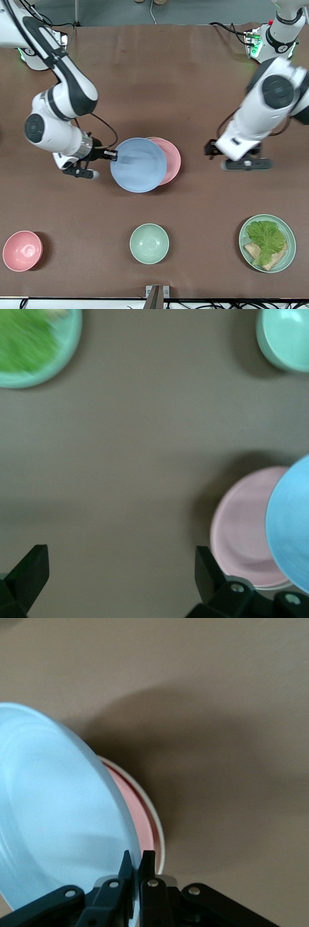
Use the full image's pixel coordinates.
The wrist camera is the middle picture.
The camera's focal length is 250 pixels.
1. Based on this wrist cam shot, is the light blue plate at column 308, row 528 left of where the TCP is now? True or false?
False.
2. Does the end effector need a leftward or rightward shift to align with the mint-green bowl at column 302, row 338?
Right.
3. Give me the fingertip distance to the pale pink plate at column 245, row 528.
Approximately 29.8 cm.
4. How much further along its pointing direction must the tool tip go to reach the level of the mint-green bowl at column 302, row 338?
Approximately 22.7 cm.
